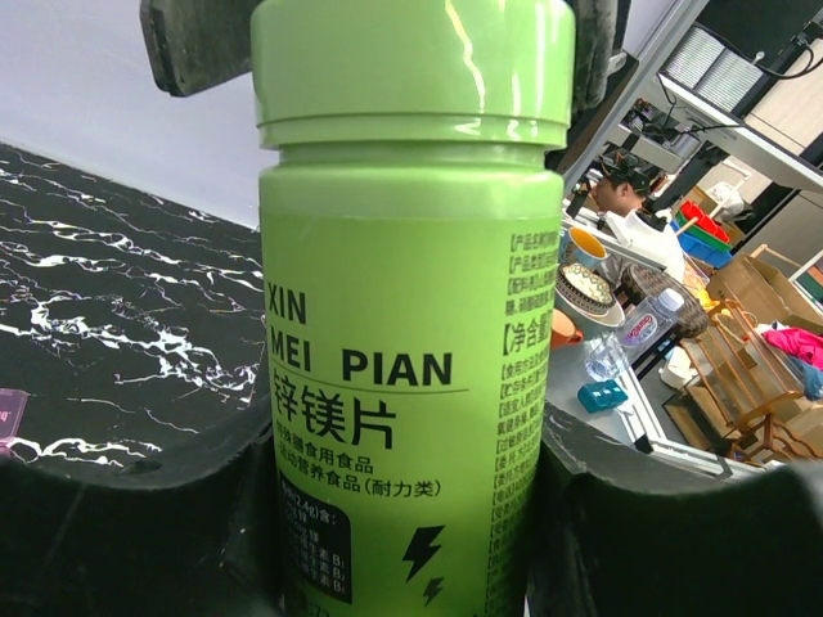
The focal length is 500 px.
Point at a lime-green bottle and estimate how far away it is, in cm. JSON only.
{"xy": [409, 115], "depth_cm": 6.2}
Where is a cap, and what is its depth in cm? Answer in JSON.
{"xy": [670, 298], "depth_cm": 73.1}
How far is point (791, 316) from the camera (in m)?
2.69
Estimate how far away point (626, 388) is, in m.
0.83
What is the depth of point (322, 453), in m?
0.08
